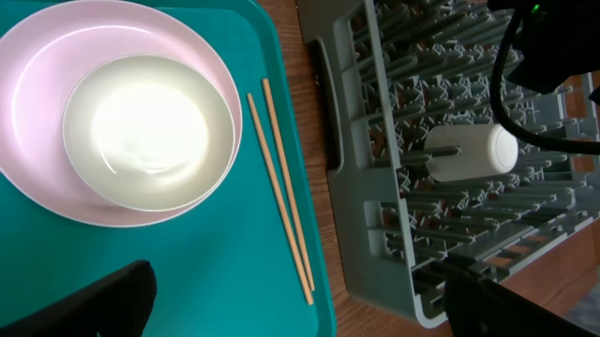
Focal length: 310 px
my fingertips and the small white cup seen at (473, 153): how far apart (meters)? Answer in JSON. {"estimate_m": 0.323}
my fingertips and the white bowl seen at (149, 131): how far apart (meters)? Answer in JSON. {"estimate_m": 0.226}
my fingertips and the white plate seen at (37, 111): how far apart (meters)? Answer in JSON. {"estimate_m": 0.251}
